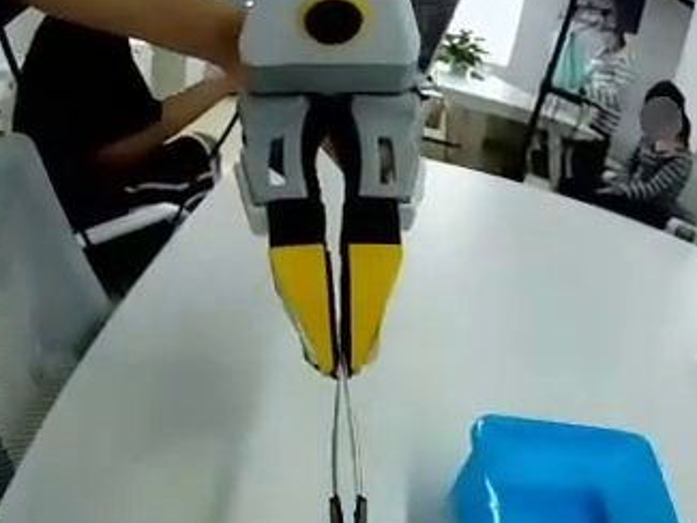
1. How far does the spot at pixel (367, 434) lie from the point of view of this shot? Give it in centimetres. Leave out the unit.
25.7
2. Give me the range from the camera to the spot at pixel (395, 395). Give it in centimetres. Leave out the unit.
28.7
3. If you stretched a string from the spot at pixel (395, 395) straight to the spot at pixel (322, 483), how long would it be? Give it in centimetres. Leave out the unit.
8.6
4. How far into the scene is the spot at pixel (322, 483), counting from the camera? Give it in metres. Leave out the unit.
0.221
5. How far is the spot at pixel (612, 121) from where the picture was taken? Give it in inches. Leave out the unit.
82.3
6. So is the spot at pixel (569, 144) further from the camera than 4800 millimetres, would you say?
no
